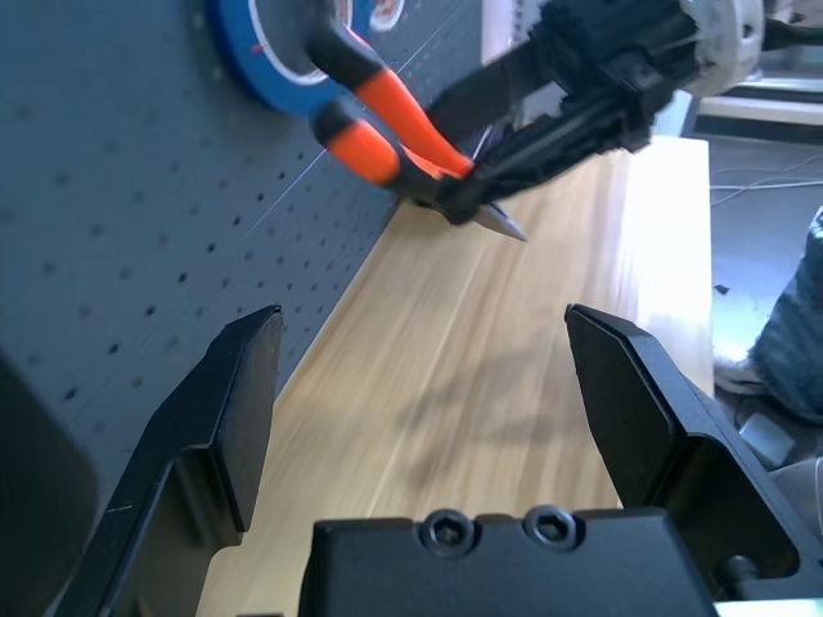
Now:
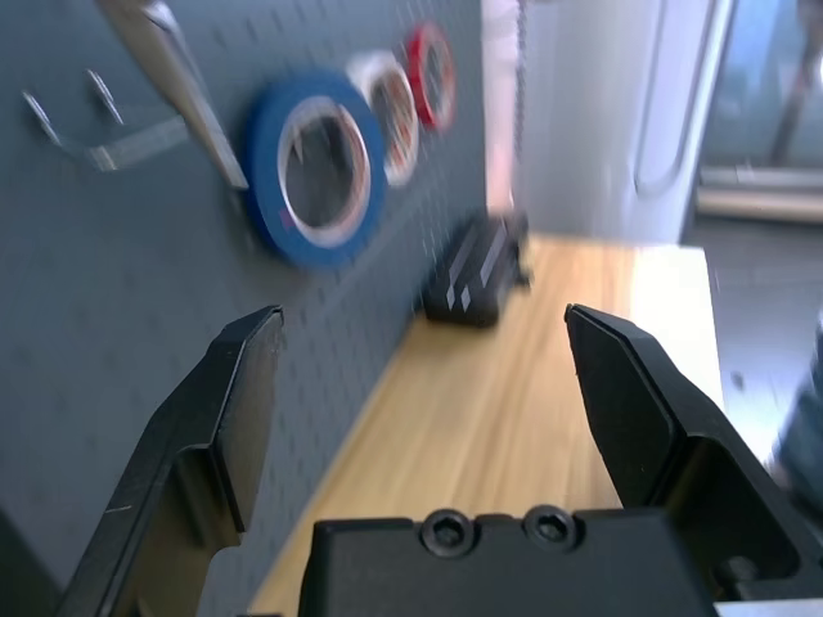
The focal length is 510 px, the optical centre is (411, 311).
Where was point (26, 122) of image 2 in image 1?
out of view
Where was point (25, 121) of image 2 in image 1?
out of view
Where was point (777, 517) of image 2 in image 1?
on the gripper
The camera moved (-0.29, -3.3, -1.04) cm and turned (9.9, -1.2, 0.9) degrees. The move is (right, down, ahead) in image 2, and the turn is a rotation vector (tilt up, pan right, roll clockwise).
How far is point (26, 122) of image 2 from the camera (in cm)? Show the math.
Match in image 1: out of view, so can't triangulate
Depth by eye ~ 17.0 cm
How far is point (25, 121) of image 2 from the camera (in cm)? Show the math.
Match in image 1: out of view, so can't triangulate
Depth by eye ~ 17.0 cm
